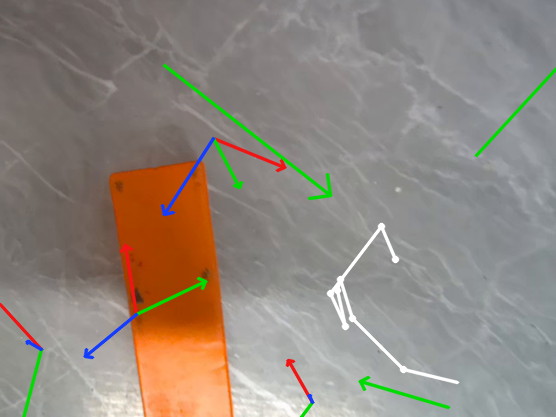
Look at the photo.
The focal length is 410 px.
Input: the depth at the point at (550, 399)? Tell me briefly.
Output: The depth at the point at (550, 399) is 17.7 cm.
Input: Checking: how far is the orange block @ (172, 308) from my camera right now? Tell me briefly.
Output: The orange block @ (172, 308) is at a depth of 12.2 cm.
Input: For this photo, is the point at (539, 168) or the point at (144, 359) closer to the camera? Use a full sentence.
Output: Measured from the camera, the closer of the point at (539, 168) and the point at (144, 359) is the point at (144, 359).
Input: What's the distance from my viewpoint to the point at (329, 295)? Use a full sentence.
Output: As far as I can tell, the point at (329, 295) is 15.0 cm from the camera.
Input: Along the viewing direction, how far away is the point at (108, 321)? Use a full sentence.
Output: The z-distance from the camera to the point at (108, 321) is 13.1 cm.
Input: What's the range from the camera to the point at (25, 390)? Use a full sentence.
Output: From the lens, the point at (25, 390) is about 12.6 cm away.
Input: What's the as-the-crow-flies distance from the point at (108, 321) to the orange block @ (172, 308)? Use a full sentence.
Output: Measured in 3D, the distance from the point at (108, 321) to the orange block @ (172, 308) is 2.8 cm.
